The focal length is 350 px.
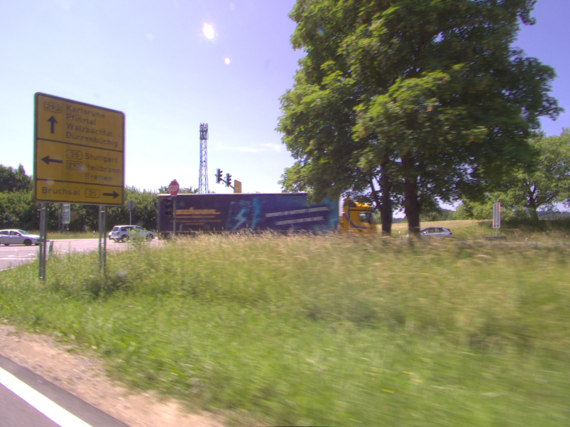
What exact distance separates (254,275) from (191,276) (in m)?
1.36

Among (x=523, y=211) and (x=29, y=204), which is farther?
(x=29, y=204)

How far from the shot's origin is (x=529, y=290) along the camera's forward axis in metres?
4.63

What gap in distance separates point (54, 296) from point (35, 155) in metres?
3.25

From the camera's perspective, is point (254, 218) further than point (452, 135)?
Yes

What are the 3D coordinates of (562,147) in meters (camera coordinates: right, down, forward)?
(35.44, -8.13, 43.43)

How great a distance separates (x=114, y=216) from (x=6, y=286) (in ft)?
217

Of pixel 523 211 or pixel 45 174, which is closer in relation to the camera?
pixel 45 174

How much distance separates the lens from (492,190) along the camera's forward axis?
42.6 ft

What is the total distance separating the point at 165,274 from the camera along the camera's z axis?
26.2ft

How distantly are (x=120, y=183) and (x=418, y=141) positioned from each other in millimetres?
8105

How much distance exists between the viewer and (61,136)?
882cm

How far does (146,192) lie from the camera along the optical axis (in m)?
80.2

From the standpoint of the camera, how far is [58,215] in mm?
61086

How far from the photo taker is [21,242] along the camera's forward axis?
31994 mm

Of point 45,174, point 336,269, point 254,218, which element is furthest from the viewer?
point 254,218

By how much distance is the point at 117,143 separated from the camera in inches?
381

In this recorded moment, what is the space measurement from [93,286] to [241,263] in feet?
10.6

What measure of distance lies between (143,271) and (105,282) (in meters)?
0.88

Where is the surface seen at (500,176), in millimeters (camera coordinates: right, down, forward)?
(6550, -1076, 10399)

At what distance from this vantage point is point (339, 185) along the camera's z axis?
12.0m

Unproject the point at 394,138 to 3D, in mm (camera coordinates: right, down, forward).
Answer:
(3030, -1988, 9572)

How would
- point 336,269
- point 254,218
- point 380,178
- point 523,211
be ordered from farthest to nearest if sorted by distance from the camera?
point 523,211
point 254,218
point 380,178
point 336,269
